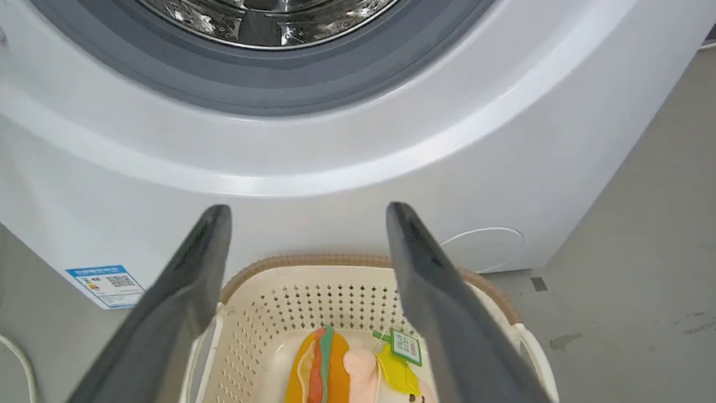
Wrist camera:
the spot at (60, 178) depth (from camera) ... 338 mm
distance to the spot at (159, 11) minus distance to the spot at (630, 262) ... -267 mm
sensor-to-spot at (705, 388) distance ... 491 mm
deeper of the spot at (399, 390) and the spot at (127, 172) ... the spot at (399, 390)
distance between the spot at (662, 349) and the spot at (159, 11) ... 699 mm
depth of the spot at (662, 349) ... 524 mm
